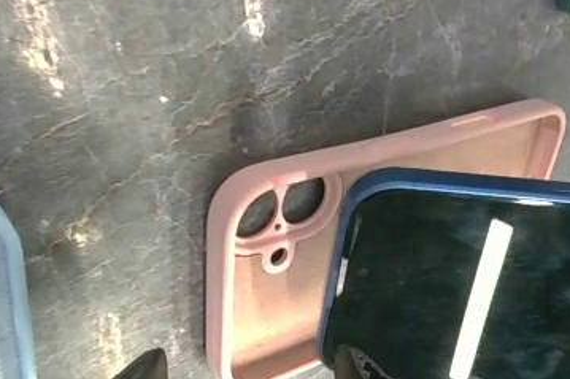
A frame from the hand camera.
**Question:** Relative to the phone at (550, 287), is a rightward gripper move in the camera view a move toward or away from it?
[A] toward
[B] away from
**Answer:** A

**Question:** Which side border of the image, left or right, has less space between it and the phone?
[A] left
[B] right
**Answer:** B

